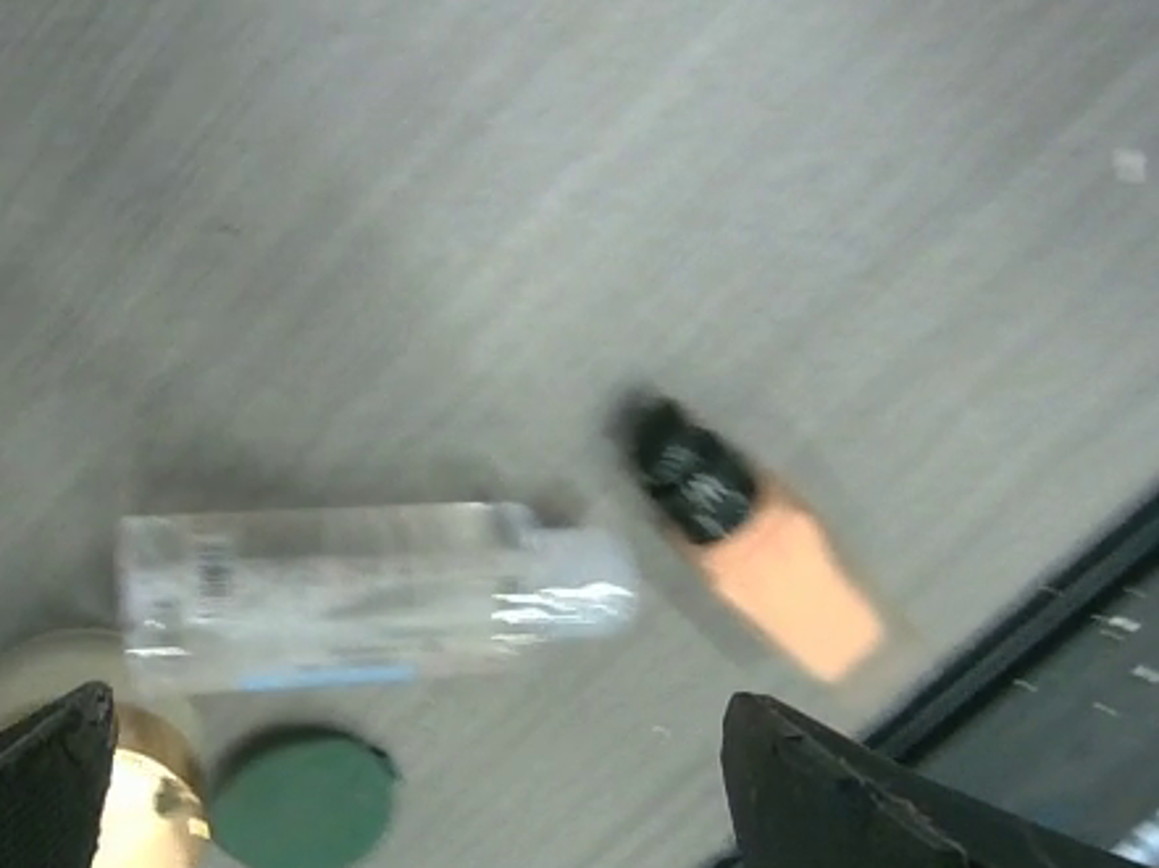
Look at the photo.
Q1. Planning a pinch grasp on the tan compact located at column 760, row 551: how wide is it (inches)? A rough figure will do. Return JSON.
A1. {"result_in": 1}

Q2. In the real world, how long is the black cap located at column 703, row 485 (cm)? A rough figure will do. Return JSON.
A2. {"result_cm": 4}

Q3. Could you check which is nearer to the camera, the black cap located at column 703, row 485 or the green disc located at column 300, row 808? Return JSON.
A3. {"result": "black cap"}

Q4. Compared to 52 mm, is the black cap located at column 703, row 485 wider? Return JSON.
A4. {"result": false}

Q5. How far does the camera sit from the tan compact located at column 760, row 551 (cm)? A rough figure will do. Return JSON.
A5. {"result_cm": 25}

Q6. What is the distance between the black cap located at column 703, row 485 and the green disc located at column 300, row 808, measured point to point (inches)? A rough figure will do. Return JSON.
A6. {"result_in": 5}

